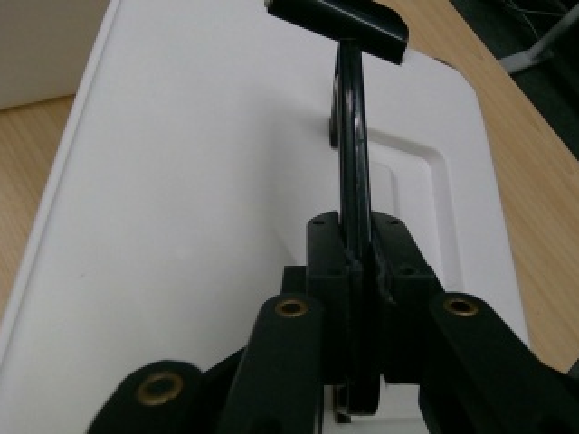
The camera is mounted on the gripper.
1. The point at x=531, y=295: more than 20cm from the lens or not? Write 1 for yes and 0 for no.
1
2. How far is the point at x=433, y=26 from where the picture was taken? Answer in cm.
38.1cm.
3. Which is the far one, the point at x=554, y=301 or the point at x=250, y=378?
The point at x=554, y=301.
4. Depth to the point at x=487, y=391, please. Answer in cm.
4.9cm.
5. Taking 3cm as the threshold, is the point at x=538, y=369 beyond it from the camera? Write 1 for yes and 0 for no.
1
